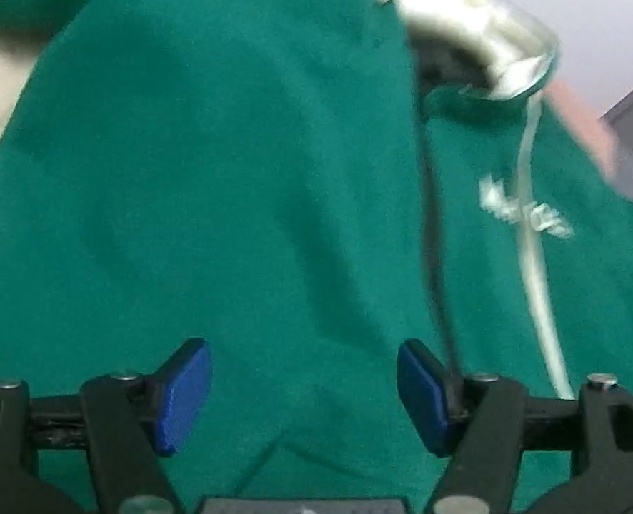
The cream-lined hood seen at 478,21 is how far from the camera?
0.479 metres

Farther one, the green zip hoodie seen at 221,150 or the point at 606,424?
the green zip hoodie seen at 221,150

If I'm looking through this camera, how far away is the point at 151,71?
0.212 metres

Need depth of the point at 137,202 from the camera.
0.213 metres

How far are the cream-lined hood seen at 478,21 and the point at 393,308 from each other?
0.347 metres

